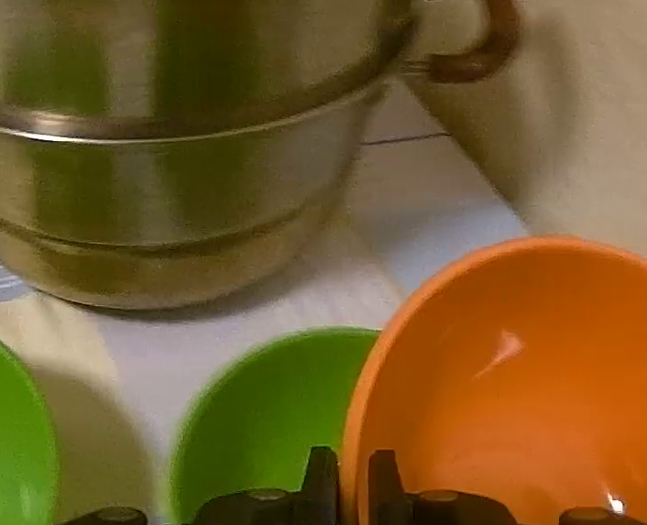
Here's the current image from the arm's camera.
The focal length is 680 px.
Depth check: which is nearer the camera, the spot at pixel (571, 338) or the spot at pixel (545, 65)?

The spot at pixel (571, 338)

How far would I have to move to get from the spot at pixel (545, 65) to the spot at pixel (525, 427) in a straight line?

Approx. 30.8 centimeters

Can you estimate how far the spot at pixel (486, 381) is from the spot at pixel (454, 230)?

Approx. 26.5 centimeters

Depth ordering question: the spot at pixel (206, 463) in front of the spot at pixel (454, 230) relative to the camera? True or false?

True

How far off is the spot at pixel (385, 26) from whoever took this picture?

Approx. 29.0 centimeters

